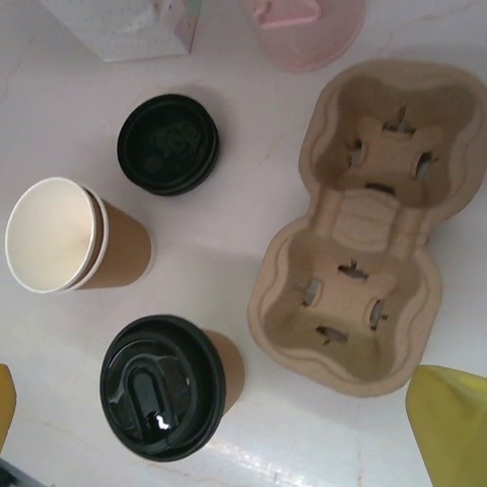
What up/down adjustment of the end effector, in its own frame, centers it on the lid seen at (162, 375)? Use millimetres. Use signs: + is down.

104

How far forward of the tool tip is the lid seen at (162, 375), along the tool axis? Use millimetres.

107

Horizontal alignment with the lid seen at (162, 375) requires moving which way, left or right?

left

